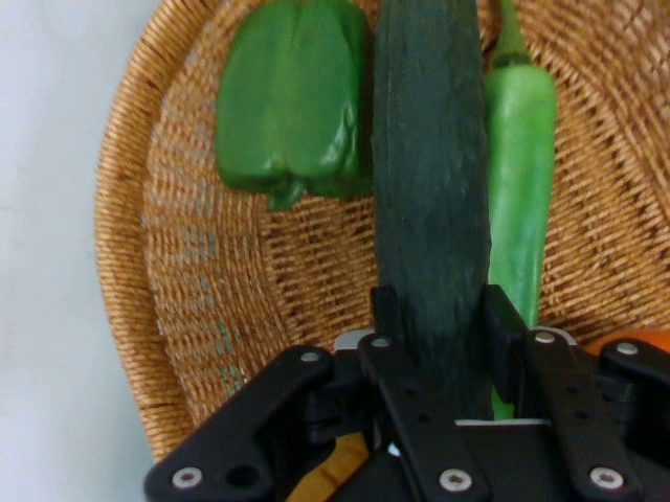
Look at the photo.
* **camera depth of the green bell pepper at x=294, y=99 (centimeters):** 24.0
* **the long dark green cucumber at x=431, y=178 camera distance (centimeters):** 18.5
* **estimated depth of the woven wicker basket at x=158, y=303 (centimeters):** 26.9
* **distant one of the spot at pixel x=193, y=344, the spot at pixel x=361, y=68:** spot at pixel x=193, y=344
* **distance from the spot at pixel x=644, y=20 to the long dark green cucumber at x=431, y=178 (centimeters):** 13.1
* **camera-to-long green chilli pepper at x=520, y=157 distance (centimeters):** 24.7
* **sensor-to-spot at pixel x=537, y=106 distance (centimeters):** 24.8
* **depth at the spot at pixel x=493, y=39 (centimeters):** 27.7
